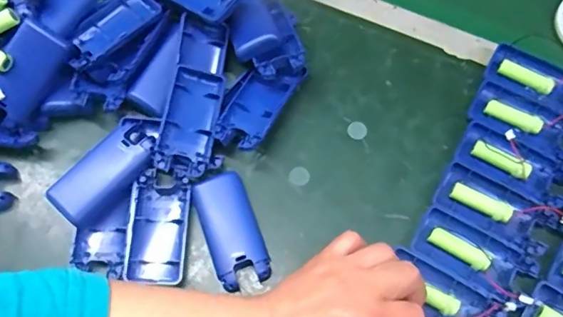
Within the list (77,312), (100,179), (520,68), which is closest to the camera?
(77,312)

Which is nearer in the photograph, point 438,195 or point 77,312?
point 77,312

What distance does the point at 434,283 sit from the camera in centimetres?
37.8

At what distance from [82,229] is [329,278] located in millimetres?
208

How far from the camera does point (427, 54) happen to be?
46.5 cm

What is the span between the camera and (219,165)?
1.368ft

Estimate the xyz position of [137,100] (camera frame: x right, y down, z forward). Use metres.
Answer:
(-0.128, -0.052, 0.429)

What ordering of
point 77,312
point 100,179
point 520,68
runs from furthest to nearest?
point 520,68
point 100,179
point 77,312

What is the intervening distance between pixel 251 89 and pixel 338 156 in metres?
0.098

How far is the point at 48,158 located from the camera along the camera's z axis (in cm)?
43.8

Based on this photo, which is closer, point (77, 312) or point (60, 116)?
point (77, 312)

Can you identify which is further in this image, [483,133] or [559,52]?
[559,52]

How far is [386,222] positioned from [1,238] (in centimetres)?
32.4

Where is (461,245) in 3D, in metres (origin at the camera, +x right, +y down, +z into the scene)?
(0.144, 0.069, 0.386)

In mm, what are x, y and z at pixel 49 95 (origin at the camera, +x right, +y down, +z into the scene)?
(-204, -55, 424)

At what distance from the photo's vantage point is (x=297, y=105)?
0.446 m

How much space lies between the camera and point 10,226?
408mm

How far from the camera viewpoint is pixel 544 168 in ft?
1.373

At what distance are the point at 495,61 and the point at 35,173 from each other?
435 millimetres

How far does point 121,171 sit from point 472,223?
295 mm

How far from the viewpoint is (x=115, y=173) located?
1.313 ft

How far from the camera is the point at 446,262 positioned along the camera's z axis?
1.269 ft

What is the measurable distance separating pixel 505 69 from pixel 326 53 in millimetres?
168
